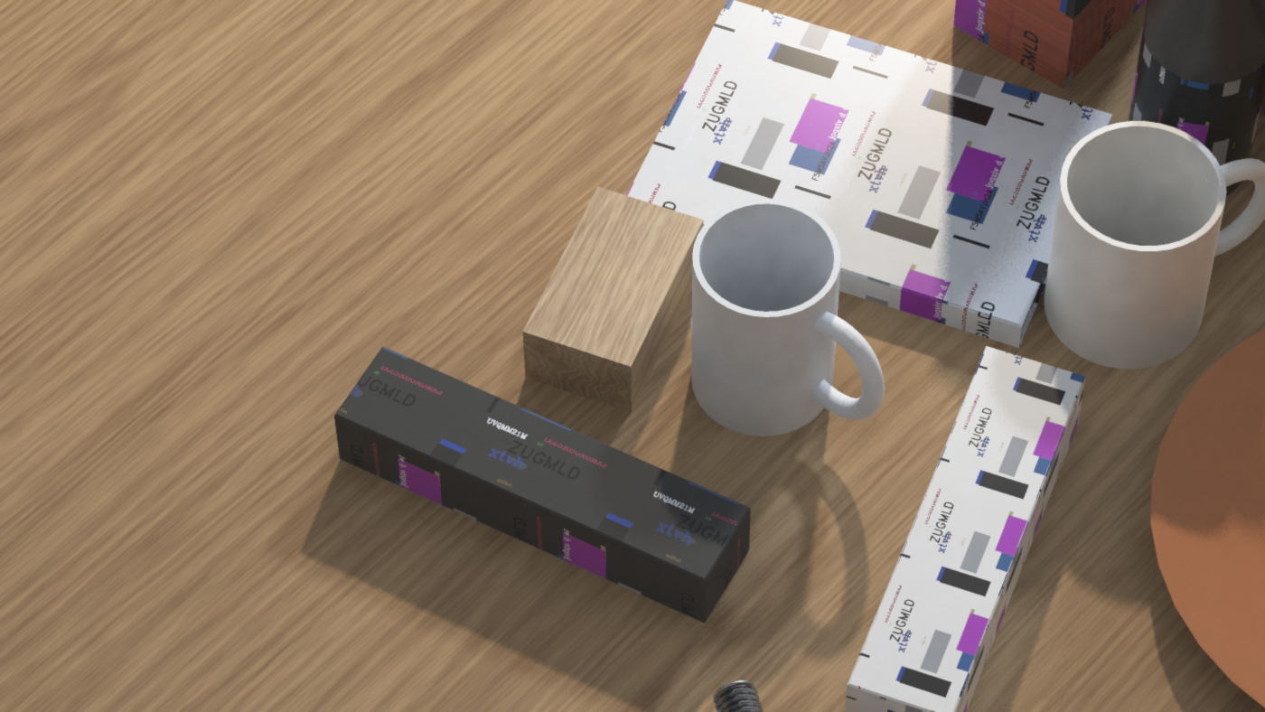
Operator: How long would a straight line from the box near (544, 483) to the mug near (1140, 206) be? [feet]
Robot: 1.1 ft
Operator: What's the camera depth reading for the mug near (1140, 206)? [feet]
Robot: 5.8 ft
Operator: Q: distance between the book near (876, 163) and the spot at (1172, 439)? [feet]
Robot: 0.7 ft
